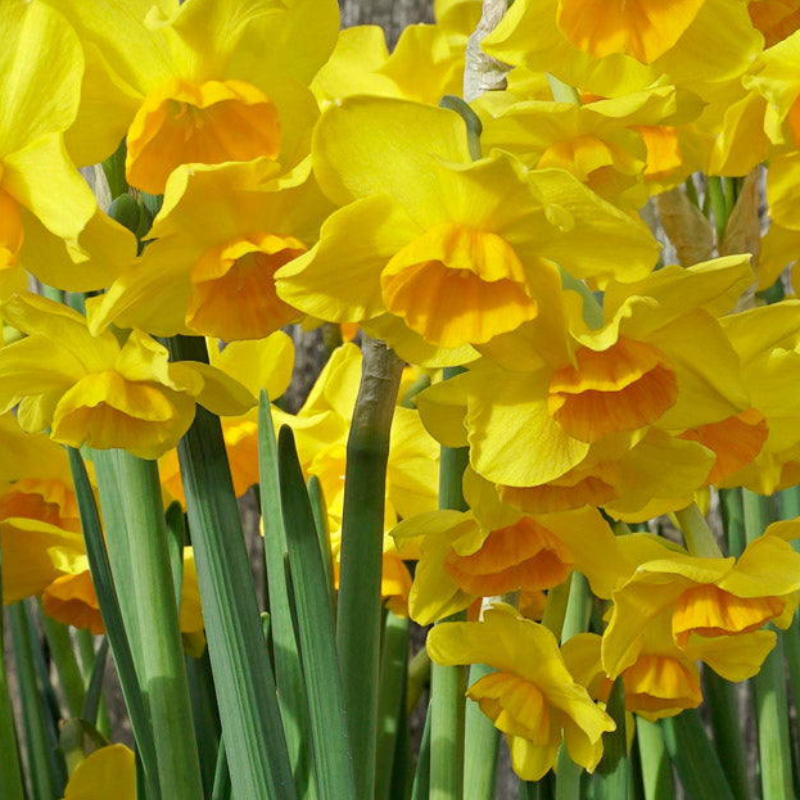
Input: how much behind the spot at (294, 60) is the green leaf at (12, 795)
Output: 3.7 inches farther.
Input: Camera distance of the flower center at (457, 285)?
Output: Approximately 15.2 inches.
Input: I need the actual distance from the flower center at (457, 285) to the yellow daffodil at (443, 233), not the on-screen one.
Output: Close to 0.4 inches.
